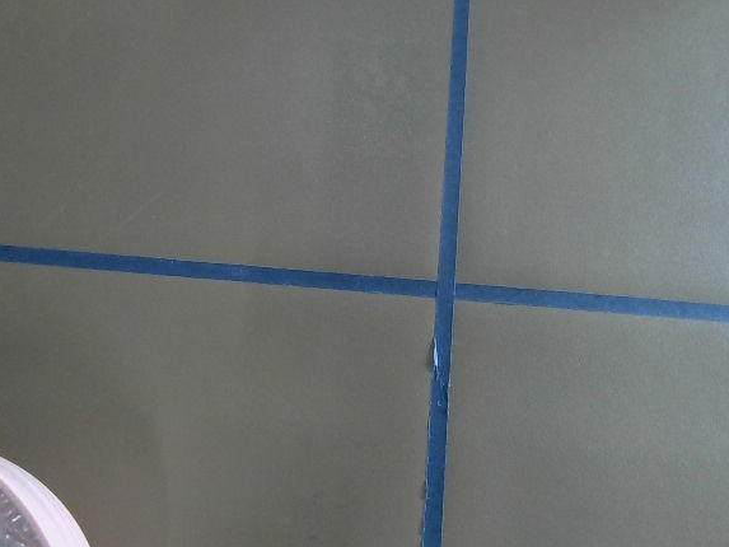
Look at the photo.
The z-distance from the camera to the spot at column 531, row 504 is 32 centimeters.
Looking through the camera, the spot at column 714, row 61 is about 38 centimeters away.
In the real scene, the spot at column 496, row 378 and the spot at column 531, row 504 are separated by 7 centimeters, point to point.
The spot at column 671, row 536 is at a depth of 31 centimeters.
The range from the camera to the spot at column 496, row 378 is 33 centimeters.
